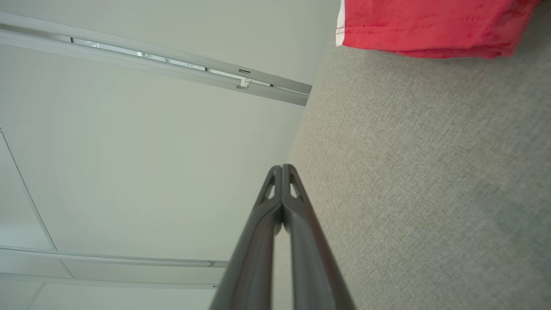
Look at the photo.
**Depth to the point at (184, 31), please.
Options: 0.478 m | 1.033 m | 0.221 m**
0.478 m

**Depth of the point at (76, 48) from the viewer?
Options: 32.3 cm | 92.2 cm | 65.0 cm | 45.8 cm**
45.8 cm

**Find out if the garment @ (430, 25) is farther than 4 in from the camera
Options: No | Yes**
Yes

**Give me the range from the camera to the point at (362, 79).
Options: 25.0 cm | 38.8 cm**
25.0 cm

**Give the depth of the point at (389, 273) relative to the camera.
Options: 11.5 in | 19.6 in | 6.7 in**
6.7 in

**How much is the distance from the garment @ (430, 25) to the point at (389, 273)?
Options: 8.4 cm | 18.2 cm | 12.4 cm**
18.2 cm

